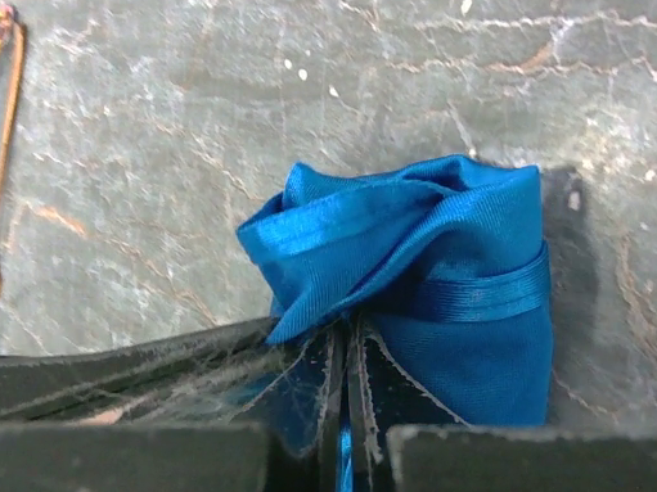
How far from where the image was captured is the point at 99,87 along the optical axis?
0.25 meters

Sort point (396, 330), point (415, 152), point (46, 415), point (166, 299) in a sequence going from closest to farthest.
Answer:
point (46, 415), point (396, 330), point (415, 152), point (166, 299)

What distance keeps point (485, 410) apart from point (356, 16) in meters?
0.11

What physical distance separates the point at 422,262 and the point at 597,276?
0.04 metres

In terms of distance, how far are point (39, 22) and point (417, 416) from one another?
29.5cm

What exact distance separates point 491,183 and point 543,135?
21mm

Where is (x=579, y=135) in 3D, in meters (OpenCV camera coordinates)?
(0.054, -0.024, 0.118)

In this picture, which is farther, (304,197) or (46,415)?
(304,197)

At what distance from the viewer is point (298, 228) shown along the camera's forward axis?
0.12 metres

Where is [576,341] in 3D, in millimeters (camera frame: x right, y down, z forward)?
(56, 22, 122)

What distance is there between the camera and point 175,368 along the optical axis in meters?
0.12

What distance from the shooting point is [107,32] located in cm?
24.3

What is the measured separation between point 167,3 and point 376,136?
0.11m

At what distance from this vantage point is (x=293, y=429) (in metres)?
0.07

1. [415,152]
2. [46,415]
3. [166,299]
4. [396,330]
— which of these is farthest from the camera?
[166,299]

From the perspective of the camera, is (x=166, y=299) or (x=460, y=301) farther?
(x=166, y=299)

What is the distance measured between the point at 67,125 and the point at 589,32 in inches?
9.66

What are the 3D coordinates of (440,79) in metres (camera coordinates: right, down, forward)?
(0.028, -0.042, 0.139)

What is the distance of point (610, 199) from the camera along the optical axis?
0.377 ft

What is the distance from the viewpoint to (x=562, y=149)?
120mm

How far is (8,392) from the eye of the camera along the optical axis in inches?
4.09

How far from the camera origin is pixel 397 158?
150 millimetres

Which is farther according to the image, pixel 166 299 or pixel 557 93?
pixel 166 299
